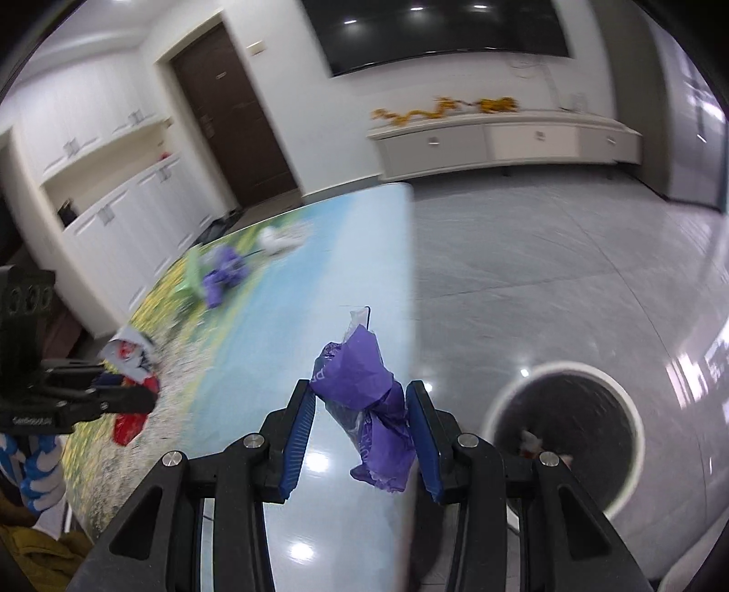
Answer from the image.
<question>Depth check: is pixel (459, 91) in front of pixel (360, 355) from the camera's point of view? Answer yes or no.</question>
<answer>No.</answer>
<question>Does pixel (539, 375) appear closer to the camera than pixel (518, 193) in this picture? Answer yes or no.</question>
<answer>Yes.</answer>
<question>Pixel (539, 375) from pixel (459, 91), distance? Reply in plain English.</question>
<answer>Somewhere around 1.701 meters.</answer>
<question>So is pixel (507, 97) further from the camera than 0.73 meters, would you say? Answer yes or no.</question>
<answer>Yes.</answer>
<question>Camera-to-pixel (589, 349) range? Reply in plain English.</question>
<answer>I'd estimate 0.570 meters.</answer>
